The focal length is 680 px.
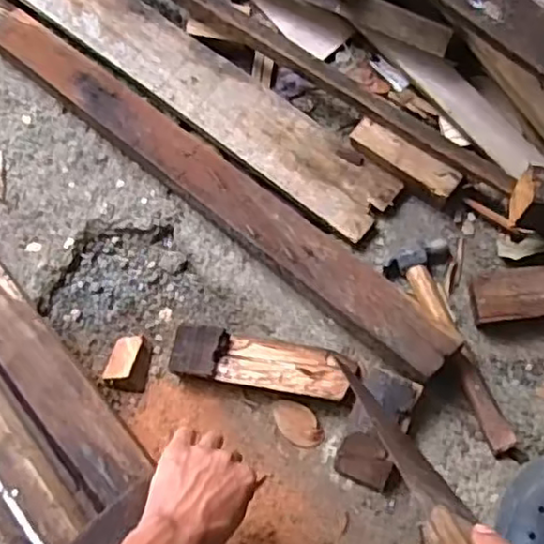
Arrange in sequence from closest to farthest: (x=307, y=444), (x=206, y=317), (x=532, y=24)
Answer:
1. (x=532, y=24)
2. (x=307, y=444)
3. (x=206, y=317)

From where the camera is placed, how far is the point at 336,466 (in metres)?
0.743

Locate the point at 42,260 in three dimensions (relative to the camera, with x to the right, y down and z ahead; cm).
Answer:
(-28.7, -1.5, 86.6)

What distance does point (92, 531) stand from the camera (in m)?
0.630

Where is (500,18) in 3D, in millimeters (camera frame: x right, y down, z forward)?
(241, -267, 699)

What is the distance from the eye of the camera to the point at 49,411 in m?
0.747

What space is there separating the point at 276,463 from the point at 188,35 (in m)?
0.560

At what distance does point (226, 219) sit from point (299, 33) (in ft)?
1.026

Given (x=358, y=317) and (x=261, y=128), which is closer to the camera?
(x=358, y=317)

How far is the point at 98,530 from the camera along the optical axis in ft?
2.061

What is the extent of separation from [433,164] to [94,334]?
460 millimetres

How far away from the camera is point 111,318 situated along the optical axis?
85.2 centimetres

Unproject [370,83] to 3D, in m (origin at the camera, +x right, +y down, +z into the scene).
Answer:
(0.128, -0.246, 0.878)

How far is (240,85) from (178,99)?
8.2 centimetres

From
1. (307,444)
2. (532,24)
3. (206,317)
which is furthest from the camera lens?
(206,317)

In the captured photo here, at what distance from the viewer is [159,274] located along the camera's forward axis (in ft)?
2.828

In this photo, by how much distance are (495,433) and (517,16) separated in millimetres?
442

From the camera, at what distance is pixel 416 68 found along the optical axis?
0.823 m

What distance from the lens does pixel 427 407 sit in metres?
0.748

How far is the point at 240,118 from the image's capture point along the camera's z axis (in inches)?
34.15

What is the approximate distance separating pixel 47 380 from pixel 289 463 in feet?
0.918

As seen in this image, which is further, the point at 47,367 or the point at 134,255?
the point at 134,255

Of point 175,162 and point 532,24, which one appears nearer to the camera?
point 532,24
